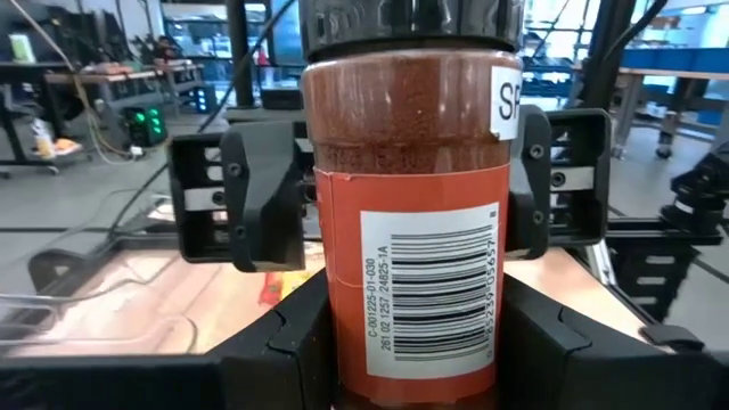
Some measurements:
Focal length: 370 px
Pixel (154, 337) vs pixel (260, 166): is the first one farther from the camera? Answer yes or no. Yes
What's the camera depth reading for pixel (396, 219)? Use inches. Around 2.5 inches
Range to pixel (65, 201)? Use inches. Around 113.4 inches
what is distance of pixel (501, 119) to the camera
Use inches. Around 2.6 inches
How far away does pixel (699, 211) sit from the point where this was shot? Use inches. Around 24.2 inches
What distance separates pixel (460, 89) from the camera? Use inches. Around 2.4 inches
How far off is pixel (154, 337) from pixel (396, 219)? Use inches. Around 17.3 inches
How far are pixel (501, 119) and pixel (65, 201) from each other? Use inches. Around 145.8 inches
